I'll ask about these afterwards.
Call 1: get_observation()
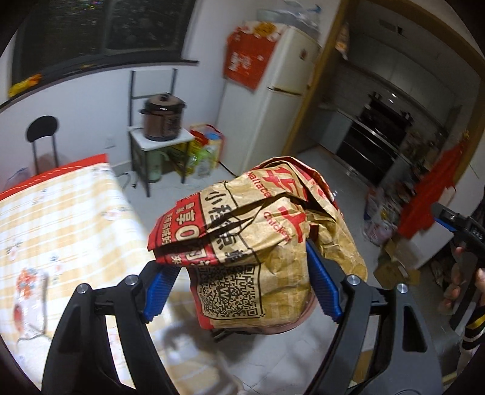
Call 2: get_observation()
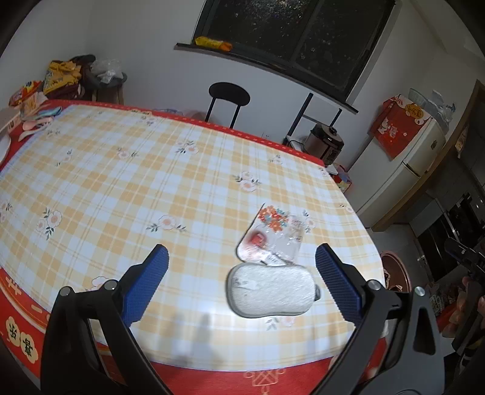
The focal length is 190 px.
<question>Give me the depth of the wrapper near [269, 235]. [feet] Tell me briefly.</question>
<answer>Its depth is about 1.2 feet.</answer>
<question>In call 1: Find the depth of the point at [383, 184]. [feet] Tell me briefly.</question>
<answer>Estimated at 7.6 feet.</answer>
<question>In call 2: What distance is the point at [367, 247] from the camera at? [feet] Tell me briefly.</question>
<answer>That's 1.3 feet.</answer>
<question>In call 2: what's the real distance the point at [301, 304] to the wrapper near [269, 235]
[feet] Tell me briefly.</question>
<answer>roughly 0.5 feet</answer>
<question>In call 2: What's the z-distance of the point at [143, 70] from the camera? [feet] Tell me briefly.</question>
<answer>It's 3.1 feet away.</answer>
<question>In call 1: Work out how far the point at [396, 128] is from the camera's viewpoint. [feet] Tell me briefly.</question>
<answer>Approximately 7.1 feet.</answer>
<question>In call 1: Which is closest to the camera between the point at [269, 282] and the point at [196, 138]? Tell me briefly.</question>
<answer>I'd say the point at [269, 282].</answer>
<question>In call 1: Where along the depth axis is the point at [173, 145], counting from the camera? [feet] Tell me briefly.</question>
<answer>Somewhere near 4.8 feet.</answer>
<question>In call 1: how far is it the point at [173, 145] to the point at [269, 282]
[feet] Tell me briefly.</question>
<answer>That's roughly 5.2 feet.</answer>
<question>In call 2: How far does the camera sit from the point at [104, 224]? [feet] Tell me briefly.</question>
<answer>Roughly 0.8 feet.</answer>
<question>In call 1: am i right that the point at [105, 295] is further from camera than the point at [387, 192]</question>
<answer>nope</answer>
